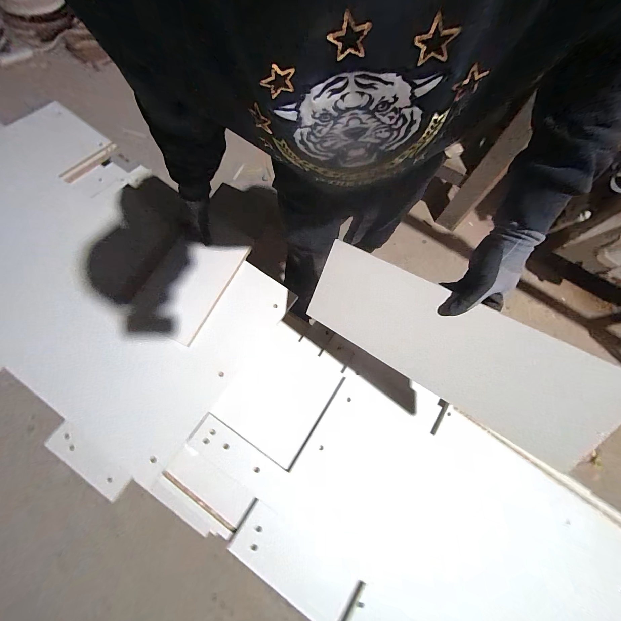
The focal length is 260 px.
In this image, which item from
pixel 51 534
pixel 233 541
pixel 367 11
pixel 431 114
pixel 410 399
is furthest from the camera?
pixel 51 534

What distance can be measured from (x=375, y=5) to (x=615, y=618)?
1.057 metres

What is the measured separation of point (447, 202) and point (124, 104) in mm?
2424

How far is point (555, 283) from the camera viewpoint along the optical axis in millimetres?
1485

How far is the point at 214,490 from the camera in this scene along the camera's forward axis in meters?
0.584

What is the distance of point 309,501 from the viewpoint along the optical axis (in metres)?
0.596

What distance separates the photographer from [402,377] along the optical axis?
0.726 meters

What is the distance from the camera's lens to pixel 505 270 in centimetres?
36.8

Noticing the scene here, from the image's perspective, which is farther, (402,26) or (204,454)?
(204,454)

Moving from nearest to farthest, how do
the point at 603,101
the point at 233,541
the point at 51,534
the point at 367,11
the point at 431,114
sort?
the point at 367,11 < the point at 431,114 < the point at 603,101 < the point at 233,541 < the point at 51,534

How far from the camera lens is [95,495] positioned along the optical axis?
0.932 m

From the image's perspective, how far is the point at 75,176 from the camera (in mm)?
871

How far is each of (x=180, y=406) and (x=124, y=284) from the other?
35.4 cm

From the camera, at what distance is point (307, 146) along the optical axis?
271 millimetres

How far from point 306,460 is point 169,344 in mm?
432

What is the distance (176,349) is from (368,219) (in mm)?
562

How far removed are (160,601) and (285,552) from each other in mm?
684

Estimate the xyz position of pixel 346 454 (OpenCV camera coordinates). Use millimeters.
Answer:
(87, 344, 625)

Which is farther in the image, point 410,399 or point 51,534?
point 51,534

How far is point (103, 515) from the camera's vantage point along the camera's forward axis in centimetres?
91.8

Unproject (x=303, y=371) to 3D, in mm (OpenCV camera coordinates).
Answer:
(-19, 165, 704)

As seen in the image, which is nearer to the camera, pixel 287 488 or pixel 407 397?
pixel 287 488

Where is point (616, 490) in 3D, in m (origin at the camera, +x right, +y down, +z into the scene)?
(1.412, 0.829, 1.206)
